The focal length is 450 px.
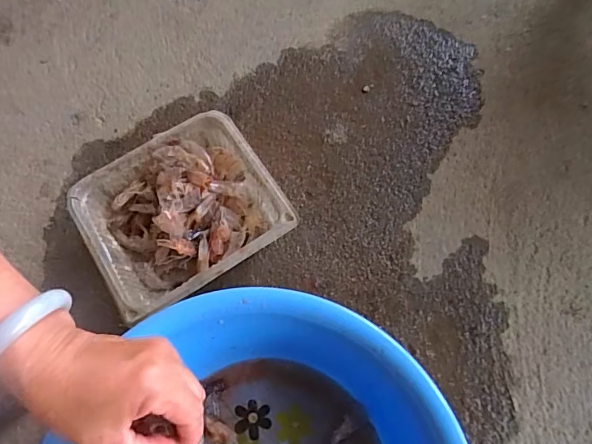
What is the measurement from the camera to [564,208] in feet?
1.71

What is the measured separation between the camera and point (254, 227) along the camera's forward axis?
51.3 cm

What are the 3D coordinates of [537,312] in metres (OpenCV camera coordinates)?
(0.257, 0.096, 0.485)

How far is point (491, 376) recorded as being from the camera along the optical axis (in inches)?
18.32

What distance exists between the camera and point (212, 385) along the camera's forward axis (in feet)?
1.52

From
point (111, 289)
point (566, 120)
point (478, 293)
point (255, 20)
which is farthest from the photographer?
point (255, 20)

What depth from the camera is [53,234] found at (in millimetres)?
539

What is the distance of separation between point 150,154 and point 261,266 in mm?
173

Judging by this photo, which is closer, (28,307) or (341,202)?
(28,307)

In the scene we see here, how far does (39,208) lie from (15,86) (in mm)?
183

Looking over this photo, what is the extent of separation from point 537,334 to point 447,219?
0.15 metres

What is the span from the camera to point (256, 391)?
1.524 ft

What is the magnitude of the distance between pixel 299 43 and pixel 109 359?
48.6 cm

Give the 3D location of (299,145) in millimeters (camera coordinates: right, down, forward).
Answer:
(4, -95, 566)

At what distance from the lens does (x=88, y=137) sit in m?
0.58

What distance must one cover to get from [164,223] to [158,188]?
38 millimetres

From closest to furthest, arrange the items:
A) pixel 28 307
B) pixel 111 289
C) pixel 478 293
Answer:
pixel 28 307
pixel 111 289
pixel 478 293

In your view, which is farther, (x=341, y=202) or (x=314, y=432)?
(x=341, y=202)

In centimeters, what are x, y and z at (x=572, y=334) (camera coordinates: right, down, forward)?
(28.9, 11.7, 47.5)

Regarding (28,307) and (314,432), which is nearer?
(28,307)

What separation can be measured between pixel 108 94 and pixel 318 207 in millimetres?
320

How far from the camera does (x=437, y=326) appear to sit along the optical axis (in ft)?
1.59

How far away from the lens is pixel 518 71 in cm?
59.1
